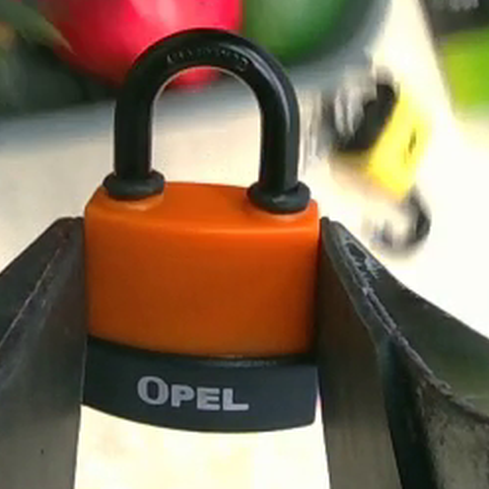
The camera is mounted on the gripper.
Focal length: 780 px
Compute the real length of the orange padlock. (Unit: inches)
2.8in.
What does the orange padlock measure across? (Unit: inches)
1.6in.
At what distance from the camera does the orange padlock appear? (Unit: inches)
5.2in.
